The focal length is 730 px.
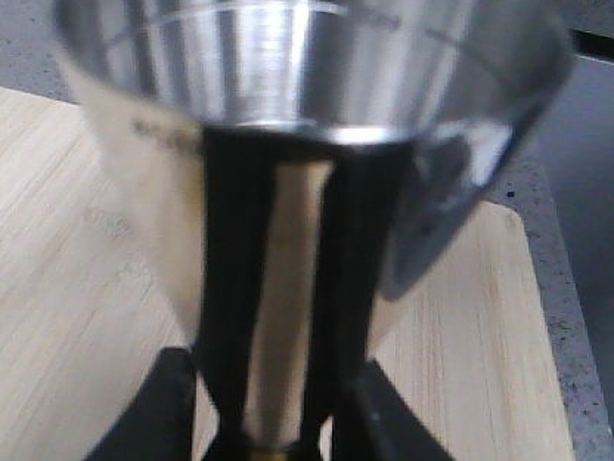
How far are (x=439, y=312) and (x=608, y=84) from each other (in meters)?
0.566

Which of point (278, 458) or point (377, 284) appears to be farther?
point (278, 458)

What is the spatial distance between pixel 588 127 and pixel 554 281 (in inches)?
19.80

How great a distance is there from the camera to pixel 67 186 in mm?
276

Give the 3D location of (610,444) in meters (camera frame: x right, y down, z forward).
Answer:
(0.100, 0.070, 0.253)

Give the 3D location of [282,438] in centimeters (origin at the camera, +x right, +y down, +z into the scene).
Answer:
(-0.4, 3.0, 10.6)

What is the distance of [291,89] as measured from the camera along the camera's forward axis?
12.7cm

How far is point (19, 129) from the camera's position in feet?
0.990

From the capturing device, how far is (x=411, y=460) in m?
0.087

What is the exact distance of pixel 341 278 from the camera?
79mm

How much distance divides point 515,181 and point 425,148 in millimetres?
333

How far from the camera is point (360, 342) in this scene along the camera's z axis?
9.6 centimetres

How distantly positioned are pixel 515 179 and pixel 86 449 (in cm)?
27.0

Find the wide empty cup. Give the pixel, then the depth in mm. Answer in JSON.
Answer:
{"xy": [313, 37], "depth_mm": 124}

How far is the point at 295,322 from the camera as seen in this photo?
0.278 feet

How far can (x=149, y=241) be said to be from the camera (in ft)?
0.283

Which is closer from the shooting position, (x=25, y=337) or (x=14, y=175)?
(x=25, y=337)
